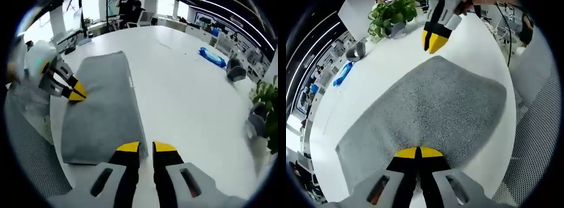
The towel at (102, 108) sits 7.3 in from the camera.
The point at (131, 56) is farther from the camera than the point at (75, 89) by 6.1 in.
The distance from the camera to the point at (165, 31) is 25.5 in.
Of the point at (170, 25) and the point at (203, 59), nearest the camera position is the point at (203, 59).
